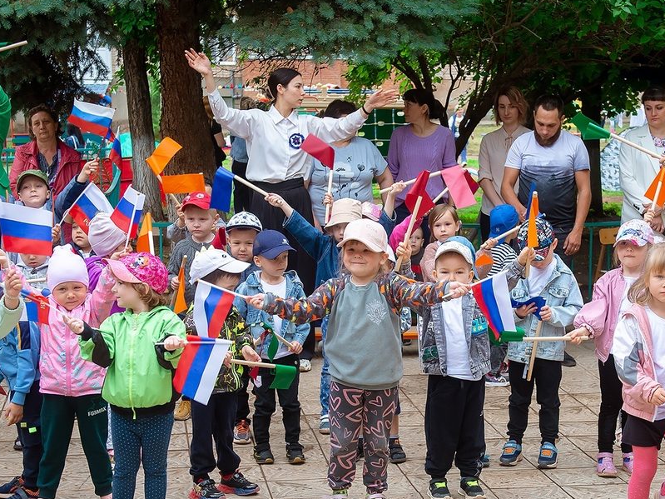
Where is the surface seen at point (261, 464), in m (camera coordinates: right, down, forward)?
(-0.43, 1.32, 6.42)

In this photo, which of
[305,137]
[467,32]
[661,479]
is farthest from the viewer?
[467,32]

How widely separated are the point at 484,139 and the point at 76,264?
4.71 m

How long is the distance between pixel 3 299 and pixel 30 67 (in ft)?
15.1

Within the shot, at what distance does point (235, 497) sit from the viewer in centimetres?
584

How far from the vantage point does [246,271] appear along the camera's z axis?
6455 millimetres

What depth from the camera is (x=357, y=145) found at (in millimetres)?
8529

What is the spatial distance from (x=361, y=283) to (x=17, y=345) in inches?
73.6

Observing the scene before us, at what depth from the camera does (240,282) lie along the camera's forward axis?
6.36 metres

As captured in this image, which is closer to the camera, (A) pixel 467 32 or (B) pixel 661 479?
(B) pixel 661 479

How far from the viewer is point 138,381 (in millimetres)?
5027

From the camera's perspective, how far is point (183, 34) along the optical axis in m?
9.64

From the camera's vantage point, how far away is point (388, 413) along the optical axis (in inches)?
216

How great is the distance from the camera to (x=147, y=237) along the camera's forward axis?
6.45 metres

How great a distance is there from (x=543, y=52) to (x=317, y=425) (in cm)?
467

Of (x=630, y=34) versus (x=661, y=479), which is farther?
(x=630, y=34)

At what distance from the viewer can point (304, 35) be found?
821 cm

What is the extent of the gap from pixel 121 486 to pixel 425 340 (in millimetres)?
1794

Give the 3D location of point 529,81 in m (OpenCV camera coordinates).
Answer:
(2.15, -1.83, 11.50)

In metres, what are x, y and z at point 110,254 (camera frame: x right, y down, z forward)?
(-1.44, 0.03, 6.83)

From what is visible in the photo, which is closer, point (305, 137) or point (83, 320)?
point (83, 320)

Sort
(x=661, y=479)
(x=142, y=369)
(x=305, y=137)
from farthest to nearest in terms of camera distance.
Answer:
(x=305, y=137), (x=661, y=479), (x=142, y=369)

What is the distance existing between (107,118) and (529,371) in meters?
3.71
